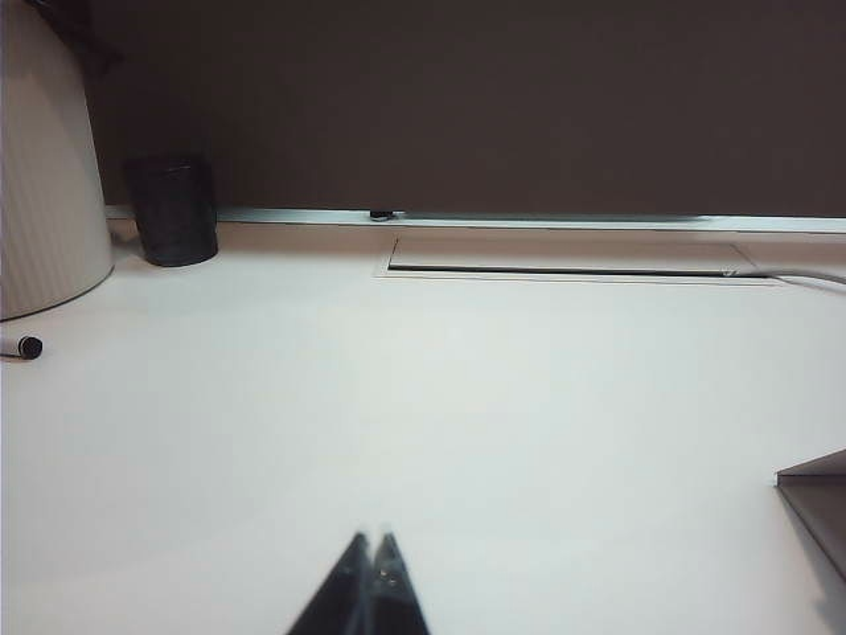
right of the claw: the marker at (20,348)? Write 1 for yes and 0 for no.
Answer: 0
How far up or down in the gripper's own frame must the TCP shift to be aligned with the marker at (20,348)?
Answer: 0.151 meters down
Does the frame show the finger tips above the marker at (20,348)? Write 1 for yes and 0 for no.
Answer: 0
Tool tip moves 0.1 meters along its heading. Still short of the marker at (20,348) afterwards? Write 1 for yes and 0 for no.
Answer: 1
